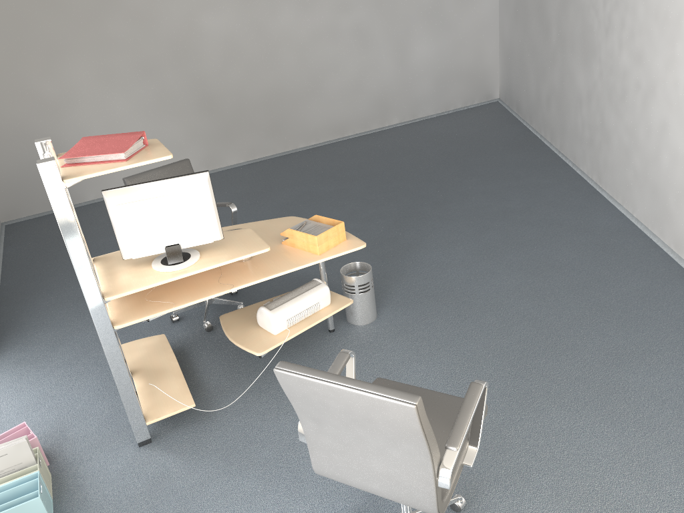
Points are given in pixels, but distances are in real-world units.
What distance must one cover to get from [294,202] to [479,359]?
10.6 ft

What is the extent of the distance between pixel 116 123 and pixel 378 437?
5993mm

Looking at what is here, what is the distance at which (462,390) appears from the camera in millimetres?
3231

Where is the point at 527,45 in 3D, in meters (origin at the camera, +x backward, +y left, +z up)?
(-7.32, -2.29, 2.61)

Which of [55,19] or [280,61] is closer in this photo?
[55,19]

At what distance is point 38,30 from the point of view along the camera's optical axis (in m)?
6.14

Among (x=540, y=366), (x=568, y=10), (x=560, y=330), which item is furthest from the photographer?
(x=568, y=10)

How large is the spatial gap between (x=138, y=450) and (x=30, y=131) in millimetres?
4690

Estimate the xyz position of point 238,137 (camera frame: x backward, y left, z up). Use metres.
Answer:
(-7.48, 1.30, 1.50)

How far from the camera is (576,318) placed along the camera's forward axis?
12.1ft

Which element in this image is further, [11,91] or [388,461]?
[11,91]

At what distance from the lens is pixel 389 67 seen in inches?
318

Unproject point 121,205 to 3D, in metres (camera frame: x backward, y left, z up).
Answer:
(-2.87, 1.07, 0.25)

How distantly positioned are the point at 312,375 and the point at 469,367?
182cm

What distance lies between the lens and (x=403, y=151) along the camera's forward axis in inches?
288

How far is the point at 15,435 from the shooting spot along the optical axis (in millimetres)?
3066

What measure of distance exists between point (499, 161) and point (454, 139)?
109 cm

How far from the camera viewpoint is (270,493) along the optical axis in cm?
275

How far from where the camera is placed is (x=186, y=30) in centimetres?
677

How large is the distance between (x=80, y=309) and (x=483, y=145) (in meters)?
4.84

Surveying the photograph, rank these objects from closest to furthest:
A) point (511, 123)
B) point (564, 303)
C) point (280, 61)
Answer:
point (564, 303) < point (280, 61) < point (511, 123)

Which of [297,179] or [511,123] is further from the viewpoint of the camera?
[511,123]

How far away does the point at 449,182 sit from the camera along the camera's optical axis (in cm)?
615
